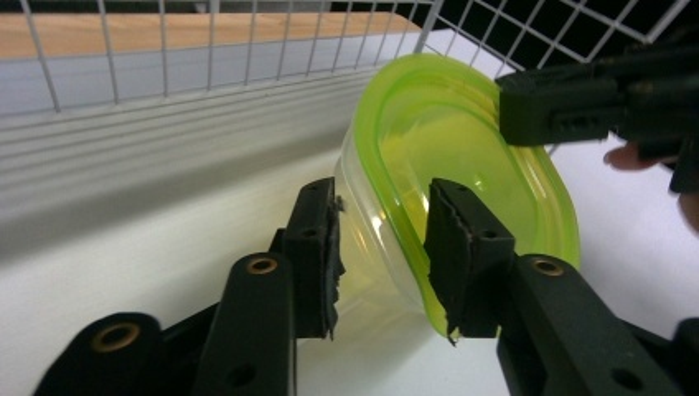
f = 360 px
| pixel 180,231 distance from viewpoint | 0.149 metres |
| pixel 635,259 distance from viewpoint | 0.257 metres |
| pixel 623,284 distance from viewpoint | 0.235 metres |
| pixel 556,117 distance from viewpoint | 0.143 metres |
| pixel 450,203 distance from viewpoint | 0.089 metres |
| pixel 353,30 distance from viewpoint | 0.403 metres |
